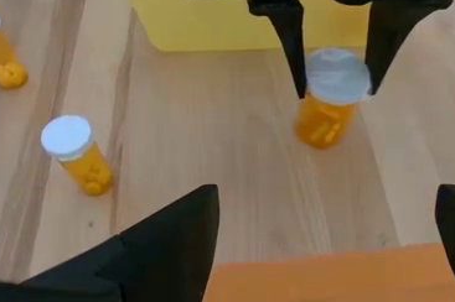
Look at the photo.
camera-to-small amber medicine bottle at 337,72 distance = 10.3 in
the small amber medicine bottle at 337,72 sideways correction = Right: 0.8 in
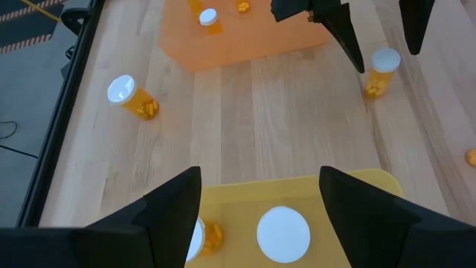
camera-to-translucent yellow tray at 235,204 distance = 11.5 in
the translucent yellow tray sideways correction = Left: 0.6 in
